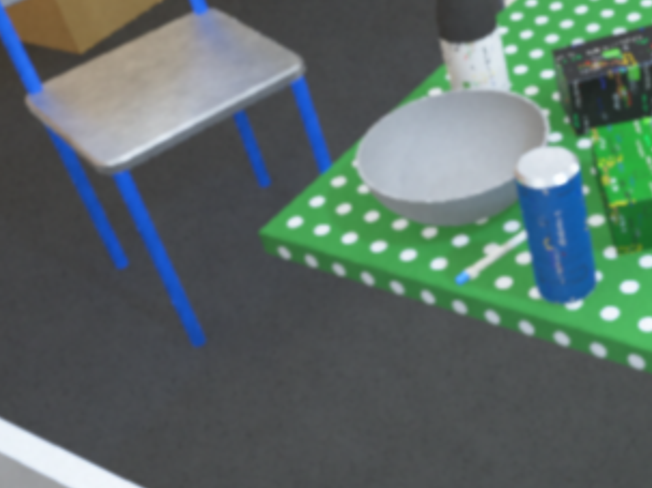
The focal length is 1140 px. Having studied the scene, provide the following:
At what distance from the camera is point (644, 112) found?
3.708 feet

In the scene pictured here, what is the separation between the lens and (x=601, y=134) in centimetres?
103.6

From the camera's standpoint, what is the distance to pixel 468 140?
1154 mm

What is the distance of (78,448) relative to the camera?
221.9 centimetres

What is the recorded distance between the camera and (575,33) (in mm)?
1309

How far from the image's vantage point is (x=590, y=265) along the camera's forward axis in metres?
0.937

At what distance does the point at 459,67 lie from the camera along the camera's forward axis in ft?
3.726
